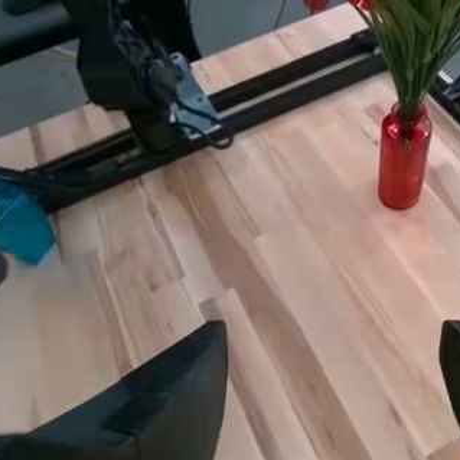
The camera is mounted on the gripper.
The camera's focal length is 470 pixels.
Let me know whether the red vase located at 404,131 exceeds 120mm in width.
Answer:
No.
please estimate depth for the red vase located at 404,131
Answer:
About 474mm.
